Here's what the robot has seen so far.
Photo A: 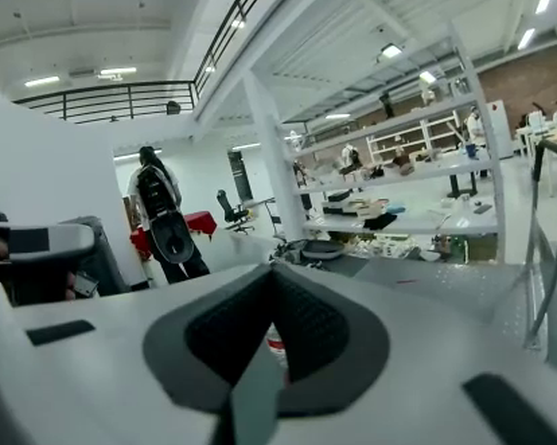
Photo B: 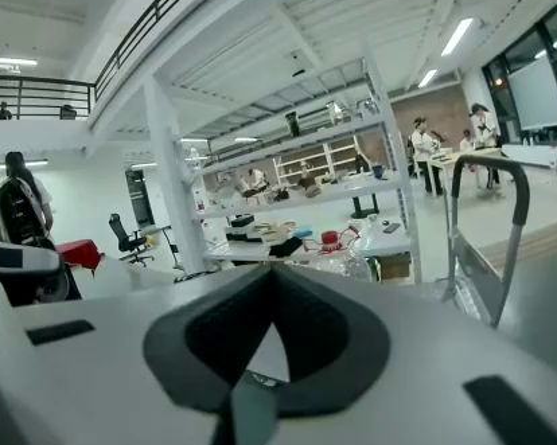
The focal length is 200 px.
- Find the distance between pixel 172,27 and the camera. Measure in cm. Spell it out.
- one hundred twenty-two centimetres
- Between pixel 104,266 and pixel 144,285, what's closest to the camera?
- pixel 144,285
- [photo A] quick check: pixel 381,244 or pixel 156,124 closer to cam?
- pixel 381,244
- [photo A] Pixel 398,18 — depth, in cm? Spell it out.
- one hundred fifty-three centimetres
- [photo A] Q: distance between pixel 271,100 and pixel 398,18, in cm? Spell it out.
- two hundred ten centimetres
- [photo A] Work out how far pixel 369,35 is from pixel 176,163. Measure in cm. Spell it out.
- five hundred sixteen centimetres
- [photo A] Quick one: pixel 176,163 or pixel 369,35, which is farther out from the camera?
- pixel 176,163
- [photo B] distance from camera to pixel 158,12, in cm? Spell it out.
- one hundred forty-six centimetres
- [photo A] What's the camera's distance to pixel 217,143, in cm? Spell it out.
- five hundred forty-eight centimetres
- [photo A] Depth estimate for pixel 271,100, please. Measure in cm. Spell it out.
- two hundred eighteen centimetres
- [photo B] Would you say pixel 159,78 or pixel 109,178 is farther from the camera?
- pixel 109,178
